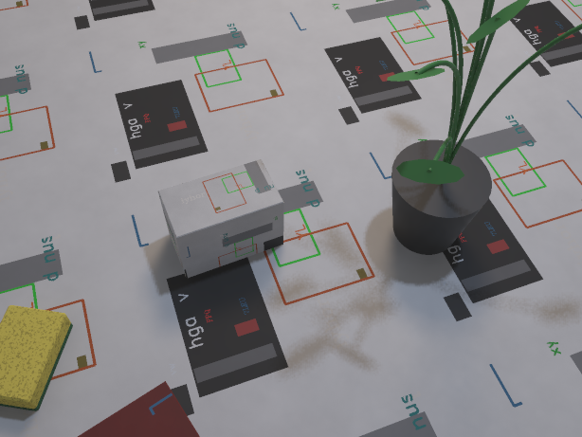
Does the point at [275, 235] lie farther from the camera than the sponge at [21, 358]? yep
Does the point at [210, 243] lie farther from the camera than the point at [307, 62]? nope
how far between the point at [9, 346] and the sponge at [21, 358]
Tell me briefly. Straight line: 0.7 in.
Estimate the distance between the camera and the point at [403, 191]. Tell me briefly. About 24.2 in.
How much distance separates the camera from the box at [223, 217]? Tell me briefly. The depth is 24.0 in.
